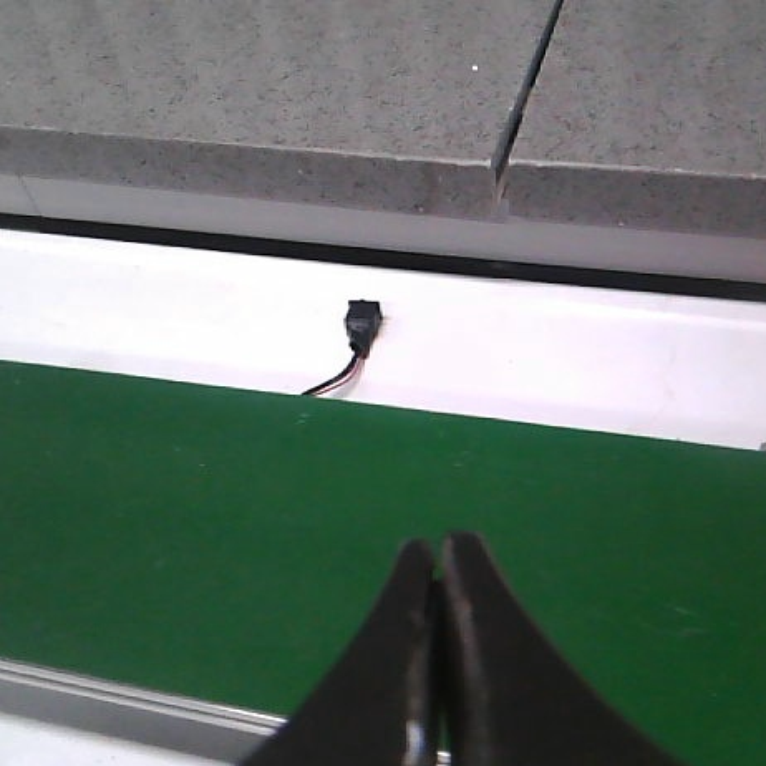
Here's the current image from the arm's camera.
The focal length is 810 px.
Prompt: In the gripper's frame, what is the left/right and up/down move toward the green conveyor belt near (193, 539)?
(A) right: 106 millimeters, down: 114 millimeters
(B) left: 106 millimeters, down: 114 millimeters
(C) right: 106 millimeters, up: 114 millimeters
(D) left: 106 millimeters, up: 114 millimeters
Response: B

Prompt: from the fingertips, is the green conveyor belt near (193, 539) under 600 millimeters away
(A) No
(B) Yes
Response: B

